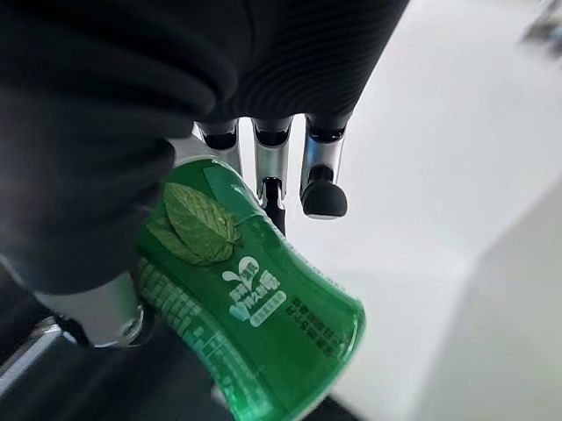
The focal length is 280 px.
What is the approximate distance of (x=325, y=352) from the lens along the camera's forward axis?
0.081 metres

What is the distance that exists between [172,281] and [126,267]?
0.059 feet

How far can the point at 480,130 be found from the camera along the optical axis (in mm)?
527

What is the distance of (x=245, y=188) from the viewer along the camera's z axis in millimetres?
101

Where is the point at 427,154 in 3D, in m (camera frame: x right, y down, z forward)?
(0.312, -0.136, 0.544)

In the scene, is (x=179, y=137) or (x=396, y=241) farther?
(x=396, y=241)

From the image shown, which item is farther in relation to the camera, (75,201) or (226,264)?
(226,264)

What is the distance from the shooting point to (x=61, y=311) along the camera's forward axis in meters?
0.071

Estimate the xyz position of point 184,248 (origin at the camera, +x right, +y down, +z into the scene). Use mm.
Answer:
(-25, 7, 84)

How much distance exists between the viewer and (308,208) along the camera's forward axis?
13.1 cm

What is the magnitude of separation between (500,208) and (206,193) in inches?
24.56

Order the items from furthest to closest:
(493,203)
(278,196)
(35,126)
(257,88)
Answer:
1. (493,203)
2. (278,196)
3. (257,88)
4. (35,126)

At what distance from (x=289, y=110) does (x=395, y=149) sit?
554mm

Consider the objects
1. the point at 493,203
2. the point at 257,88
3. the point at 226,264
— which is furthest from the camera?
the point at 493,203

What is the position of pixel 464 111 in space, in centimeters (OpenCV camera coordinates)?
(37.8, -21.6, 53.3)

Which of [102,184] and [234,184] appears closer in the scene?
[102,184]

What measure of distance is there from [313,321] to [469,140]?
0.612 metres

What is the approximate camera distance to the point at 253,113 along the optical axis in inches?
2.87

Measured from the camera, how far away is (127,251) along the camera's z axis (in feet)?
0.221

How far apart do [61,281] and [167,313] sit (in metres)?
0.034

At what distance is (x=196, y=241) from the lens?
8.4 cm

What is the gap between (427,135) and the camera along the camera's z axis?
0.545m
